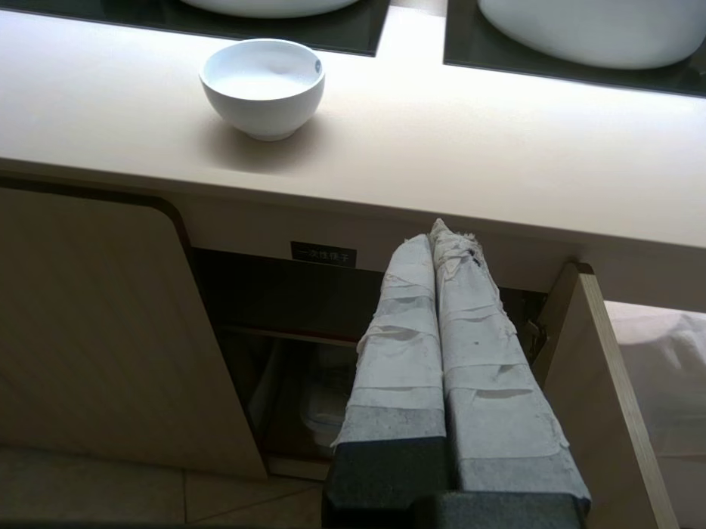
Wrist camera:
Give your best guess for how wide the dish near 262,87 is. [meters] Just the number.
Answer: 0.105
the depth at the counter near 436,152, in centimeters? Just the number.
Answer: 48.3
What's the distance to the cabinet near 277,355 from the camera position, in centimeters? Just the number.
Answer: 108.6
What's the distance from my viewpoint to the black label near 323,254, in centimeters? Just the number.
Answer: 49.4
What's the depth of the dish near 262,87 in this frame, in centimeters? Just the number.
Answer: 49.6
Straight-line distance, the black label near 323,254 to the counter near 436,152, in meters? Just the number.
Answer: 0.153
